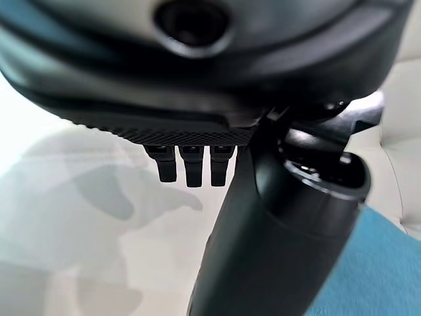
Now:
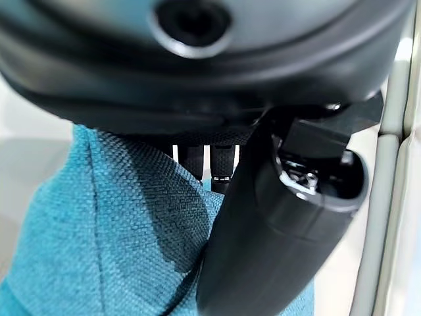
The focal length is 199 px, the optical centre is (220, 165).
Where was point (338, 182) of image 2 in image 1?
on the gripper
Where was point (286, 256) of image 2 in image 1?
moved
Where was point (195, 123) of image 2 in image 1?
on the gripper
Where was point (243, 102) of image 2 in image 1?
on the gripper
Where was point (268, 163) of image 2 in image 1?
on the gripper
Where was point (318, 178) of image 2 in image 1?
on the gripper
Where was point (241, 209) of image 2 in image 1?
on the gripper
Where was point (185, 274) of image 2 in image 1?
out of view
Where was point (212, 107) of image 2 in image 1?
on the gripper
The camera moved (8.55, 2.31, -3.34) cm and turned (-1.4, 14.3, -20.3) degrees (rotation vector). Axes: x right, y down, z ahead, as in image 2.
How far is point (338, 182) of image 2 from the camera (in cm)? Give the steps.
Same point in image 1: it moves with the camera, so can't triangulate
Depth ~ 6.0 cm
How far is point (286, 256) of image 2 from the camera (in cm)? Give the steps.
Same point in image 1: it moved, so can't triangulate
Depth ~ 6.5 cm
